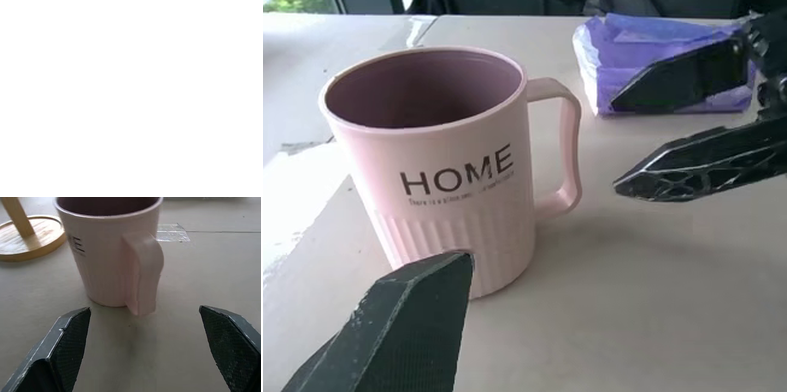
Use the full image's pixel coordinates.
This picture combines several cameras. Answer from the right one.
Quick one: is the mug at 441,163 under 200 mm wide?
yes
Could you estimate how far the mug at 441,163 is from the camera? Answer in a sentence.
The mug at 441,163 lies at roughly 172 mm from the camera.
